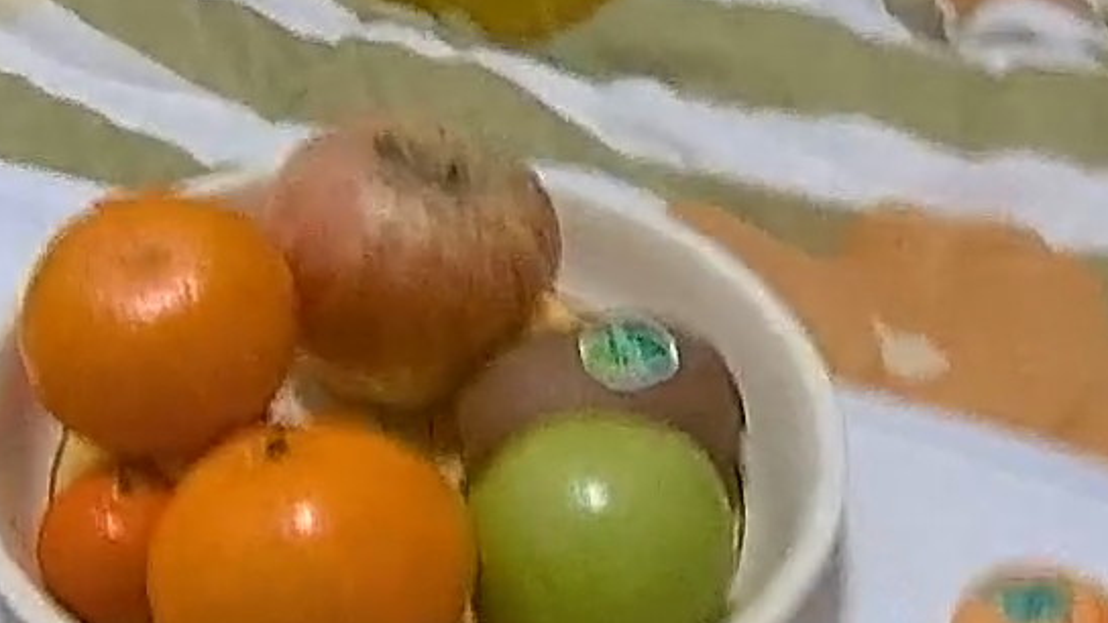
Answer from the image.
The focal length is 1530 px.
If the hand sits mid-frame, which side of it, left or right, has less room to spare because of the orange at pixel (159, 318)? left
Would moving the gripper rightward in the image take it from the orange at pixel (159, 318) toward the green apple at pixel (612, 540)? yes
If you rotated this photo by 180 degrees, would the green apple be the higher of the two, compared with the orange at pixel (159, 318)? yes
